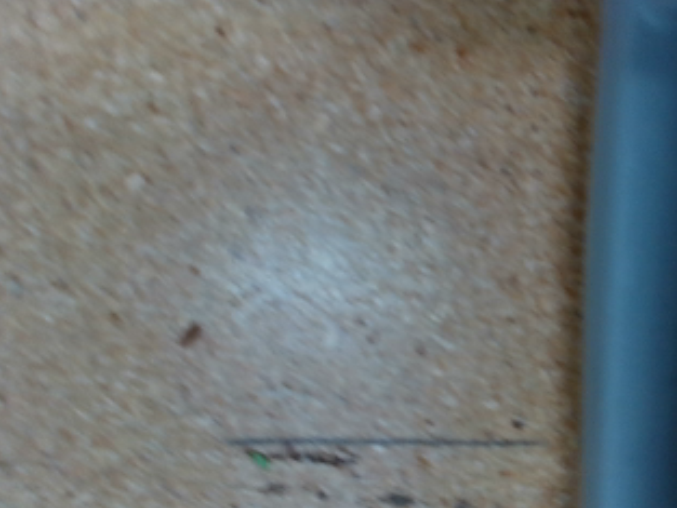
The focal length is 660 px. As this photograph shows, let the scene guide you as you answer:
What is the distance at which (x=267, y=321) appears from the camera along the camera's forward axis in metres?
0.13

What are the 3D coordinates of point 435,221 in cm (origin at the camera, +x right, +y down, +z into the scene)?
(1.8, -0.6, 12.2)

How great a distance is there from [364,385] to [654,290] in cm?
5.6

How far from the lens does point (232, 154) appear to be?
12.1cm

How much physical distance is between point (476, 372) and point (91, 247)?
76 mm

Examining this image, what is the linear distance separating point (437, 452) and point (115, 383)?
2.51 inches

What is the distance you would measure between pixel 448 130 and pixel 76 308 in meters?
0.08

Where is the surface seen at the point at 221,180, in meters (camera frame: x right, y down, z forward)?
(-0.021, -0.013, 0.122)

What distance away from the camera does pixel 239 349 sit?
12.7 cm

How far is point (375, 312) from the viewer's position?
0.410ft

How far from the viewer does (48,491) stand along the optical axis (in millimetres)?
133

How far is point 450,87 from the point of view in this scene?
0.12 metres

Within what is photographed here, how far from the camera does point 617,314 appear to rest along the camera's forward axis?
0.392 feet

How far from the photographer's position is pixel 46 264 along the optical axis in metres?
0.12

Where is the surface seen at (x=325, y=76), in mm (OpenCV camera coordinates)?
(-2, -32, 118)

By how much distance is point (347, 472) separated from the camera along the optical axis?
0.13m

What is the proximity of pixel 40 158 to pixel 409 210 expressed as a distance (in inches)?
2.68

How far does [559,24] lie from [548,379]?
6.5 cm
